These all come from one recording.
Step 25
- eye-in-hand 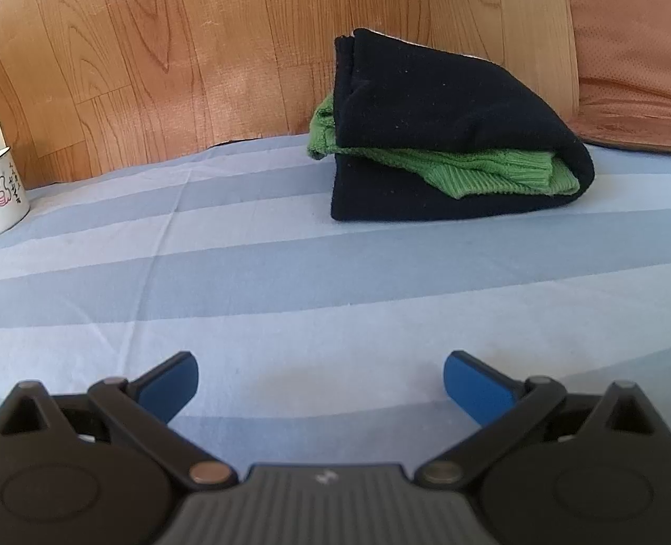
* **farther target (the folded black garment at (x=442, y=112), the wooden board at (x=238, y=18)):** wooden board
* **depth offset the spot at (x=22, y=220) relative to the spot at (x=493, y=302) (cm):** 17
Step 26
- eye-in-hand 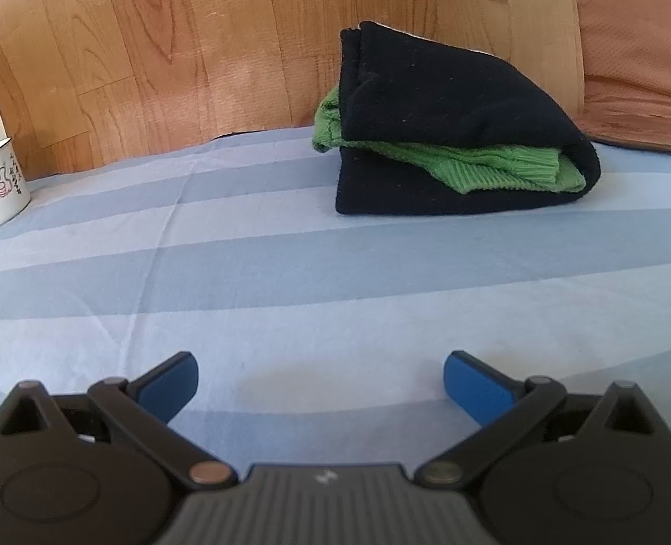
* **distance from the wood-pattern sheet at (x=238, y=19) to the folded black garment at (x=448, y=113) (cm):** 28
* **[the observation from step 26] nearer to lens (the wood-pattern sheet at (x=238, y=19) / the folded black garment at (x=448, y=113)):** folded black garment
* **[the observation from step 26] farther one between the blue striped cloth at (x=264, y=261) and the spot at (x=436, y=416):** blue striped cloth at (x=264, y=261)
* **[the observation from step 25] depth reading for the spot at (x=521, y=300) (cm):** 18
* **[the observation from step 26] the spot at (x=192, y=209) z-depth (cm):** 29
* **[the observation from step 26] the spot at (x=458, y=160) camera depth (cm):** 24
